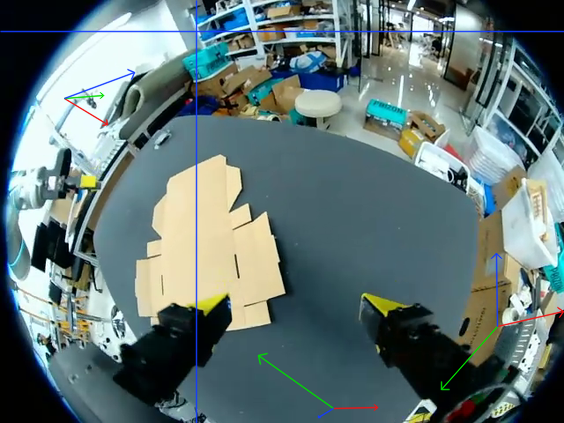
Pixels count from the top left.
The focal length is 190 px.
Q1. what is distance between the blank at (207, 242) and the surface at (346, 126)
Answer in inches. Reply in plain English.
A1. The straight-line distance between the blank at (207, 242) and the surface at (346, 126) is 64.6 in.

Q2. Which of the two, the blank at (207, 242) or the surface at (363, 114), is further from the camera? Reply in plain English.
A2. Of the blank at (207, 242) and the surface at (363, 114), the more remote from the camera is the surface at (363, 114).

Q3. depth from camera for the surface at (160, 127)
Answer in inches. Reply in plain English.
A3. Looking through the camera, the surface at (160, 127) is about 57.9 in away.

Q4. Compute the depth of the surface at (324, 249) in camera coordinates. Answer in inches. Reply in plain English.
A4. From the viewpoint of this photo, the surface at (324, 249) is 11.6 in away.

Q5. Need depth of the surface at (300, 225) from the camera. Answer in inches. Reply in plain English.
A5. The surface at (300, 225) lies at roughly 12.5 in from the camera.

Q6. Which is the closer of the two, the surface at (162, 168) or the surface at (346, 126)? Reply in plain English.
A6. Comparing the surface at (162, 168) with the surface at (346, 126), the nearer to the camera is the surface at (162, 168).

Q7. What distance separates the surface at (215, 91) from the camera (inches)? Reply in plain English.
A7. In camera coordinates, the surface at (215, 91) has a depth of 54.5 in.

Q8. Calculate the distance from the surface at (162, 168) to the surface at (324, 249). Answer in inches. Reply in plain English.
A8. The estimated distance from the surface at (324, 249) to the surface at (162, 168) is 21.9 in.

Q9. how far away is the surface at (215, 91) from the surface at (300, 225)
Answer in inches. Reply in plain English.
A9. Between the surface at (300, 225) and the surface at (215, 91), the distance is 75.5 in.

